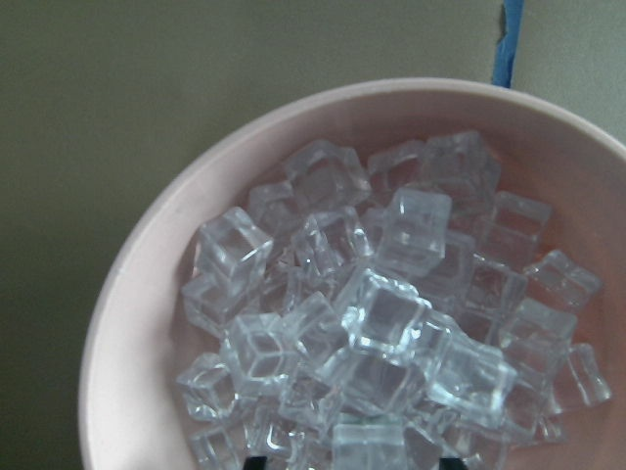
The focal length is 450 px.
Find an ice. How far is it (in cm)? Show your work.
Pixel: (327, 175)
Edge pixels: (314, 142), (339, 207)
Size in pixels = √((339 − 314)² + (207 − 142)²) = 70 px
Physical size ≈ 2.6 cm
Distance from the camera = focal length × physical size ÷ size in pixels = 450 × 2.6 ÷ 70 = 16.7 cm
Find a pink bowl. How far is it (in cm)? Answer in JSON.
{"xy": [561, 162], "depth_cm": 14.9}
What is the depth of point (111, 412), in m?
0.144
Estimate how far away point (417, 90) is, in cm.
12.8
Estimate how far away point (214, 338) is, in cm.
19.2
